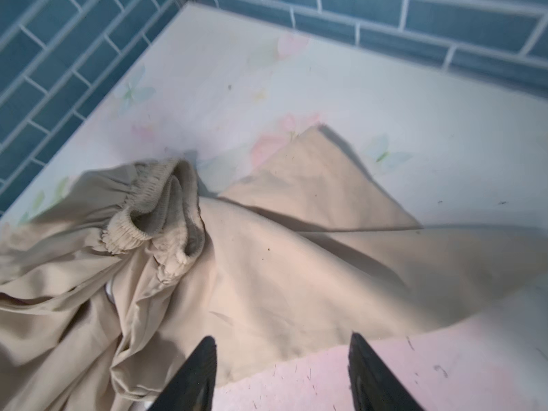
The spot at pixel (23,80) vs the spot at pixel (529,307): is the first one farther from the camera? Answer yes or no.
Yes
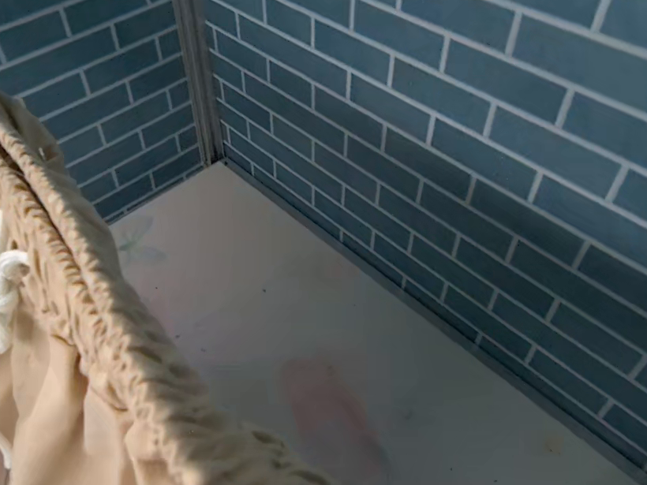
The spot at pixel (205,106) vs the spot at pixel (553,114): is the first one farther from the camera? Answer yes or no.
Yes
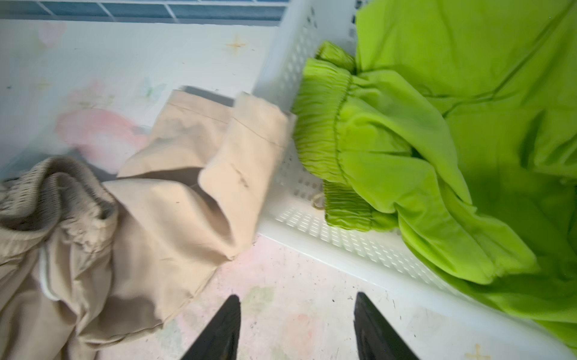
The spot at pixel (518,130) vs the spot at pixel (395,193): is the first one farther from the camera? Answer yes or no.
Yes
